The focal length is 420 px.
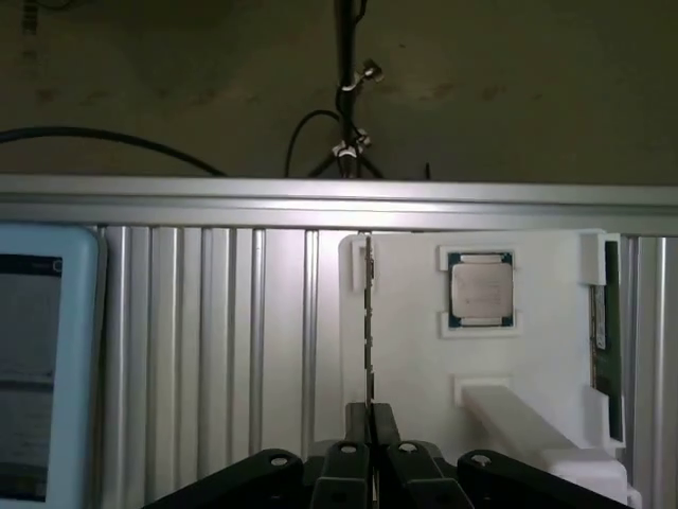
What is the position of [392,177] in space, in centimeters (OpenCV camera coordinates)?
(15.3, -22.9, 117.1)

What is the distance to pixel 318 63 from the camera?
46.77 inches

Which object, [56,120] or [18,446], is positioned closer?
[18,446]

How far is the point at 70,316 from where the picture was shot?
10.74 inches

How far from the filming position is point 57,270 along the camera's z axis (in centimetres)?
27.8

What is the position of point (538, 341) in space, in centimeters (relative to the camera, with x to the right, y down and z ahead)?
(14.5, 6.0, 29.9)

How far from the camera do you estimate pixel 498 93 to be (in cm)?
118.1

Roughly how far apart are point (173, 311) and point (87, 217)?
97 mm

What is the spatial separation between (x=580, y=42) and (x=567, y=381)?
1254 millimetres

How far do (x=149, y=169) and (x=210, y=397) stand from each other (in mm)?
1029

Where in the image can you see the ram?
[368, 319]

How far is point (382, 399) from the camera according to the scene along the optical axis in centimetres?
30.2

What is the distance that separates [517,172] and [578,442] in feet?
3.275

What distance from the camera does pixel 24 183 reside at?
31.5 cm

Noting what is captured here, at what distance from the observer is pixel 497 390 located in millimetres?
283

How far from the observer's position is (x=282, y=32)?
3.919ft

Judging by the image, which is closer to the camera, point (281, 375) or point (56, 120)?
point (281, 375)

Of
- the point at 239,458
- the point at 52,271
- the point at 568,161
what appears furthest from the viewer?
the point at 568,161
